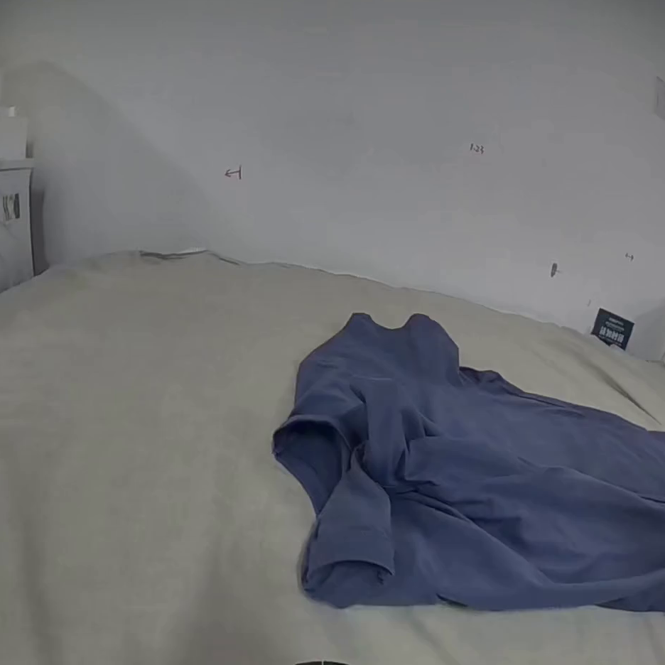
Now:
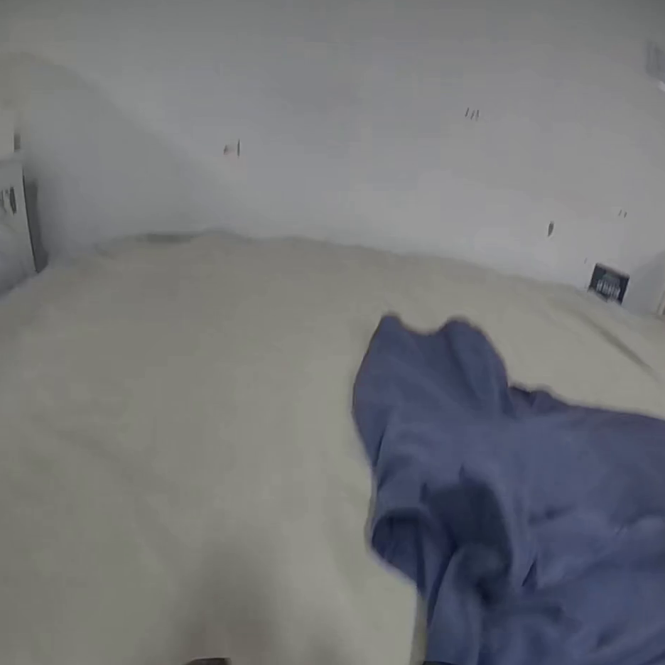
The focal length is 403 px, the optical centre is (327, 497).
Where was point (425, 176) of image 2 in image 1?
[425, 209]
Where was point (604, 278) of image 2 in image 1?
[608, 323]
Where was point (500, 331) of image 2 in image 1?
[480, 361]
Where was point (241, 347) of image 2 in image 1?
[184, 359]
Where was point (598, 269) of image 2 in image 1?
[602, 314]
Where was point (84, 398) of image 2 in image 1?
[17, 398]
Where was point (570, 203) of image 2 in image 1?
[574, 243]
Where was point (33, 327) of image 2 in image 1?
[2, 329]
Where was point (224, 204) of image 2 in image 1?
[221, 228]
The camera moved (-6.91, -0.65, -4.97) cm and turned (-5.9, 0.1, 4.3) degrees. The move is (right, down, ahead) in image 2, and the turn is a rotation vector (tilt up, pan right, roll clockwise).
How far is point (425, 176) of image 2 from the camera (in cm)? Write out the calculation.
Match in image 1: (425, 209)
Lens distortion: too large to triangulate
Depth by eye: about 87.8 cm
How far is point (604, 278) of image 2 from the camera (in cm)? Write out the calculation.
Match in image 1: (608, 323)
Lens distortion: too large to triangulate
Depth by eye: about 106.7 cm
